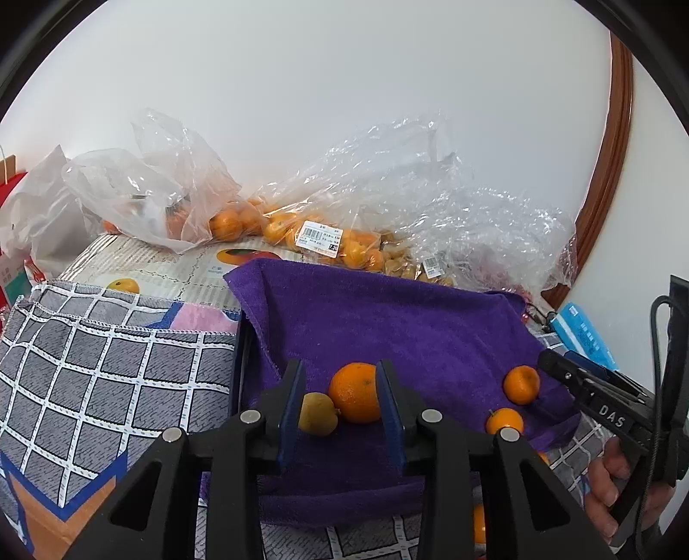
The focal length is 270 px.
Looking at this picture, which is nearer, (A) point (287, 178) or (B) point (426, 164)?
(A) point (287, 178)

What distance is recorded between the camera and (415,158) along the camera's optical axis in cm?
30.9

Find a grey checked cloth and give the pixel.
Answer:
(108, 379)

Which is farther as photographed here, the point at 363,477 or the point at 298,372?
the point at 363,477

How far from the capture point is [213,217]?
0.983 ft

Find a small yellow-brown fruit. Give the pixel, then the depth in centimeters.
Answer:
[318,414], 14.4 centimeters

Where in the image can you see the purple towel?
[387, 327]

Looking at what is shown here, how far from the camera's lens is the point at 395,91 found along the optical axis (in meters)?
0.301

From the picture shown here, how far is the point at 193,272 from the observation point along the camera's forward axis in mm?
249

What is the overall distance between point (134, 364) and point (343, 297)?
0.199 meters

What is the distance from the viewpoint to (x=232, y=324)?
0.211 metres

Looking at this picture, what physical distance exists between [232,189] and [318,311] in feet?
0.609

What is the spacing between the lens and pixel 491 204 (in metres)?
0.298

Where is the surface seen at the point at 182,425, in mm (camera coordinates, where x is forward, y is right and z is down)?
(126, -96, 77)

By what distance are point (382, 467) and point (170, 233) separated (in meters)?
0.297

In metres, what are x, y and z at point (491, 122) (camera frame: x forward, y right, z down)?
(0.332, 0.266, -0.311)

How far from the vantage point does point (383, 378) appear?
100 mm

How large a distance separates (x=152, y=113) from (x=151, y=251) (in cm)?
16.2

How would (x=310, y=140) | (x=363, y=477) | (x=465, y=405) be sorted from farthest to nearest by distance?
(x=310, y=140) > (x=465, y=405) > (x=363, y=477)

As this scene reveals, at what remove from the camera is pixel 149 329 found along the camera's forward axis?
0.574ft

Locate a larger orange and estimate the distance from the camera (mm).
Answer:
(355, 392), 156 mm
